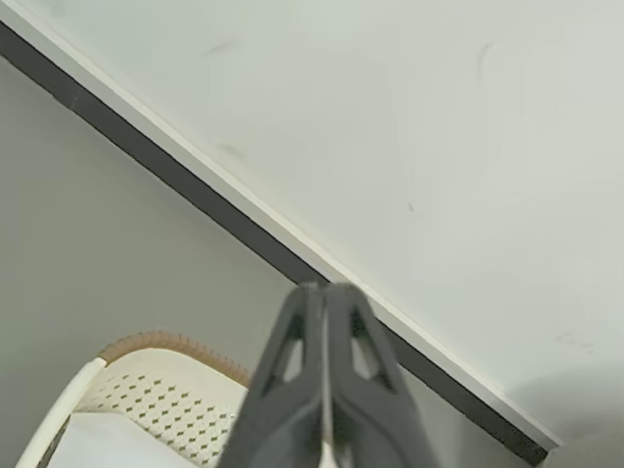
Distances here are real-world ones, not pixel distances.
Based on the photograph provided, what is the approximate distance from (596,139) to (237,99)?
0.380 m

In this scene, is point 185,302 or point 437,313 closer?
point 185,302

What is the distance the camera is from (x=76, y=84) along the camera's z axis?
2.270 feet

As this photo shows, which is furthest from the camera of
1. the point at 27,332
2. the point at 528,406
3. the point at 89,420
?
the point at 528,406

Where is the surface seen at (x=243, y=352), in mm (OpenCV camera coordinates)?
(-78, 136, 681)

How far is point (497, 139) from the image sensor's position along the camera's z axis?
2.054 ft

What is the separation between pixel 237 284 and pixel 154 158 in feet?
0.606

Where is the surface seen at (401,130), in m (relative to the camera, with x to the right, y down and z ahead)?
(0.097, -0.112, 0.645)

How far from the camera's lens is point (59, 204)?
634 millimetres

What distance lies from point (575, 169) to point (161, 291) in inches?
18.22

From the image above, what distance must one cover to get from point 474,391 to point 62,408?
2.069ft

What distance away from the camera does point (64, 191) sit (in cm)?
64.5

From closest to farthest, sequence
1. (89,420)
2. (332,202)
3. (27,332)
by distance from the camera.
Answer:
(89,420) → (27,332) → (332,202)

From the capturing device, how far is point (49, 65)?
26.94 inches

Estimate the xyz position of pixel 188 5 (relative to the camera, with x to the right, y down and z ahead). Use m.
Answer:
(-0.126, -0.235, 0.617)

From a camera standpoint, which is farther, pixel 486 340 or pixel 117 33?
pixel 486 340

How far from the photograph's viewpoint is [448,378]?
2.743 feet

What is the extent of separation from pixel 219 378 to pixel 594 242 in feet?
1.491

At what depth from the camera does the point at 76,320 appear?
571 mm

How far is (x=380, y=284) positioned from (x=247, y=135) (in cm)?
25.7

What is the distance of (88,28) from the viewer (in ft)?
2.156

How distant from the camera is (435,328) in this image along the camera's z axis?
2.628ft

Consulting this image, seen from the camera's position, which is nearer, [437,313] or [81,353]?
[81,353]
